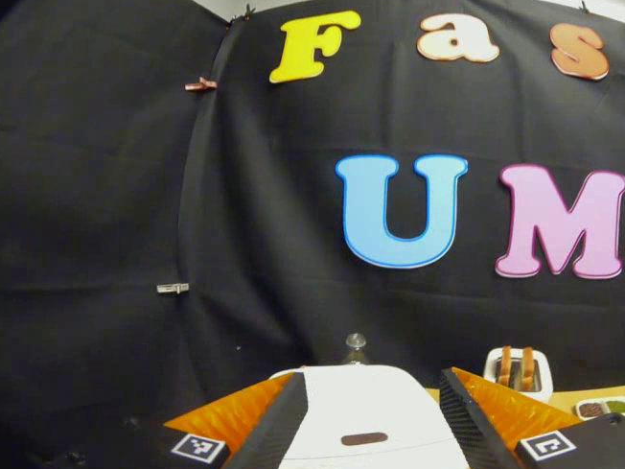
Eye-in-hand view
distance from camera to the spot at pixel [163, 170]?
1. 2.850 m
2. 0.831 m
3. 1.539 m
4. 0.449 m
2
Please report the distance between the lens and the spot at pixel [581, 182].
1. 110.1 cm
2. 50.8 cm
2
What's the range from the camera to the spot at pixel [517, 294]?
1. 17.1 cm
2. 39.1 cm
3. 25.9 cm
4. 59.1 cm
4
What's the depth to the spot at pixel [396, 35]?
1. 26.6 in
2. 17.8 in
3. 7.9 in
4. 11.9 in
1
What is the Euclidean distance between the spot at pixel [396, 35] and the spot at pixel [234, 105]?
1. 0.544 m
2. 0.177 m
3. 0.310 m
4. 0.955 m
1
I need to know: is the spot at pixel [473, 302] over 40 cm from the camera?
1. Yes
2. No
1
